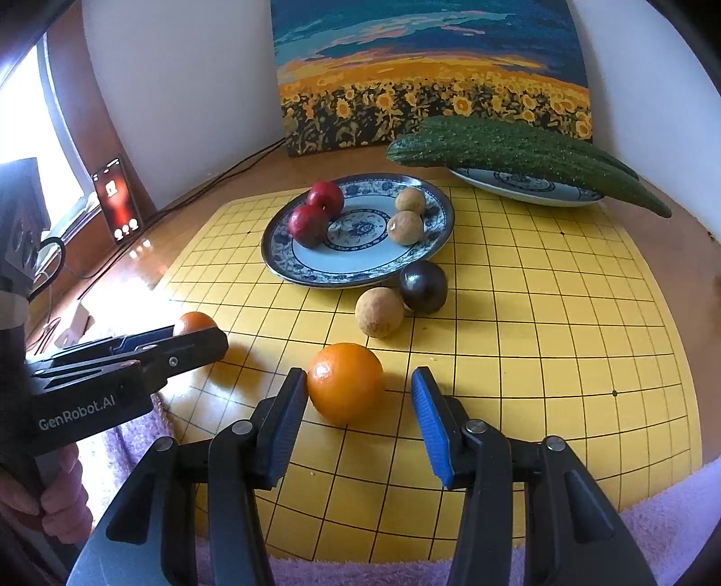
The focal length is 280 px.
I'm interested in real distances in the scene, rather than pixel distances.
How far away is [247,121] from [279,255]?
398 mm

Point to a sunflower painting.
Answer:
[432, 76]

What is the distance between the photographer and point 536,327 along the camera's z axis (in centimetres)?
13.2

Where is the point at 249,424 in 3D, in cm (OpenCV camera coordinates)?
(-3.5, 3.8, 7.5)

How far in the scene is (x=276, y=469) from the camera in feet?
0.218

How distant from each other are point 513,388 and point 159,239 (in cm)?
44.9

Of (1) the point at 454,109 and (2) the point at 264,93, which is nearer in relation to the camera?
(1) the point at 454,109

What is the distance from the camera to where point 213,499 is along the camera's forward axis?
44 mm

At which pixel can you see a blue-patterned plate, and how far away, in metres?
(311, 266), 0.191 metres

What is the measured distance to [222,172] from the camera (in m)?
0.452

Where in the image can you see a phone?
(117, 198)

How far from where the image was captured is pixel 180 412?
13.5 cm

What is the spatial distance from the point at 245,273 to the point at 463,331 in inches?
6.64

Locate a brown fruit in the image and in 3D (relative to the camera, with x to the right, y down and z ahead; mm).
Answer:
(380, 311), at (9, 5, 135)

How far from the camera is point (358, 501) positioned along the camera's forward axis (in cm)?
9.5

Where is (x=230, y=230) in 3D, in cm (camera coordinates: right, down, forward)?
(-14.1, -7.6, 26.7)

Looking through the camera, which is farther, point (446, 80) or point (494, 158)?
point (446, 80)

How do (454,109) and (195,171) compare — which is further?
(195,171)

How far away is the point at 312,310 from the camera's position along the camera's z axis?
170mm

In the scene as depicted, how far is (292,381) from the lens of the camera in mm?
105

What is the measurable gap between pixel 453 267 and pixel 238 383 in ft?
0.497
